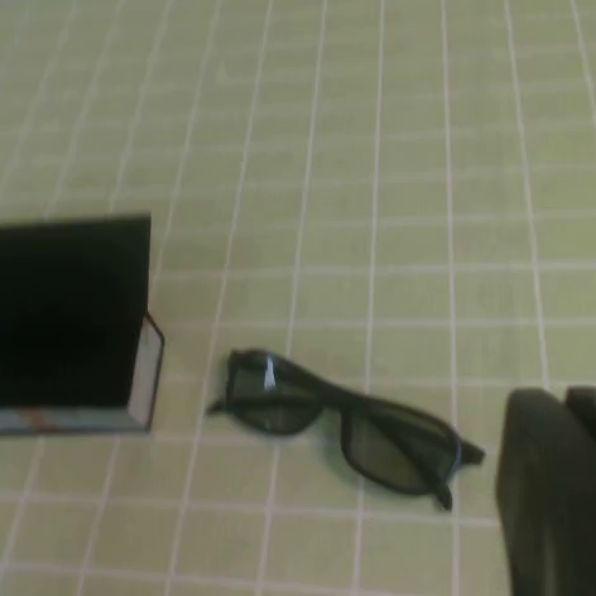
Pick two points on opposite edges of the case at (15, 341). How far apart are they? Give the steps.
True span ≈ 12.9 cm
Edges: (13, 225), (18, 433)
Span in the image = √((18 − 13)² + (433 − 225)²) = 208 px
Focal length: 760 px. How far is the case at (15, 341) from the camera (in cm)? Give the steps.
Depth = focal length × true span ÷ span in the image = 760 × 12.9 ÷ 208 = 47.1 cm
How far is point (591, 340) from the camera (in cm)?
43.9
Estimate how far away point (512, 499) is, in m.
0.113
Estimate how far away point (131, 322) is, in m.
0.440
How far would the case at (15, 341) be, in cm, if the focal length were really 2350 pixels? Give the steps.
Depth = focal length × true span ÷ span in the image = 2350 × 12.9 ÷ 208 = 145.7 cm
